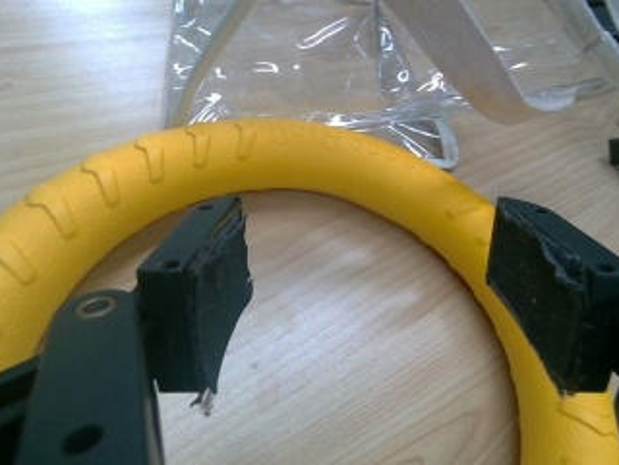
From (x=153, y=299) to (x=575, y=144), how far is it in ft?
1.348

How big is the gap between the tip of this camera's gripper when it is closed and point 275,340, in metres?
0.115

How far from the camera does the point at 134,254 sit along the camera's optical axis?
0.218 meters

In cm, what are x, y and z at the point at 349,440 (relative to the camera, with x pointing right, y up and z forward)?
(1.8, -9.3, 18.7)

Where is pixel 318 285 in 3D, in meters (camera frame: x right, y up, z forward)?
(0.005, -0.029, 0.229)

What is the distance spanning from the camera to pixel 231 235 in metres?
0.096

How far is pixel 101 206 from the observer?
0.196m

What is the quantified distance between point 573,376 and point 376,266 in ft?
0.555

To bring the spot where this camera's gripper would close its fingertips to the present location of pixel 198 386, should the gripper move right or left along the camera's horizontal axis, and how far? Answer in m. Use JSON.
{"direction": "left", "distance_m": 0.039}

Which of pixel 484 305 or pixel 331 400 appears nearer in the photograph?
pixel 331 400

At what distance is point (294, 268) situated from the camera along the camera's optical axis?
233 mm

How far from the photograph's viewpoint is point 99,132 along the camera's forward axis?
0.859 feet

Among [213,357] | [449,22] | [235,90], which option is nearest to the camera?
[213,357]

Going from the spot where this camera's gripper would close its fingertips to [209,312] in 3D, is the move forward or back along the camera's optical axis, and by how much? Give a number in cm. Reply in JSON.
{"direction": "back", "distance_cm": 2.7}

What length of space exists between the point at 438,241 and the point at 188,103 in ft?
0.535

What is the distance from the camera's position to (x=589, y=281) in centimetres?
7.1

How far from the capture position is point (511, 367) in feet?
0.684

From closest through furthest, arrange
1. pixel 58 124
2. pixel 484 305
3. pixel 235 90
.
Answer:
pixel 484 305 < pixel 58 124 < pixel 235 90

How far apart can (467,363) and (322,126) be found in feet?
0.507

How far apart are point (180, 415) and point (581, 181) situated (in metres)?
0.347

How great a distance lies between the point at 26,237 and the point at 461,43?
0.205 meters

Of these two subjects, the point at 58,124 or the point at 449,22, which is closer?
the point at 449,22

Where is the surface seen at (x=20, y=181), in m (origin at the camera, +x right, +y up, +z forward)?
(-0.151, 0.027, 0.232)

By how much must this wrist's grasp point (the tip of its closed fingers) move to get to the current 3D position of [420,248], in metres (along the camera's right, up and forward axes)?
(0.051, -0.008, 0.148)

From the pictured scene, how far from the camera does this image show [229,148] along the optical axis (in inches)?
8.85

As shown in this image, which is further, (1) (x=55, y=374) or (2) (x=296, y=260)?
(2) (x=296, y=260)

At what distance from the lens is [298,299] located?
22.3 cm
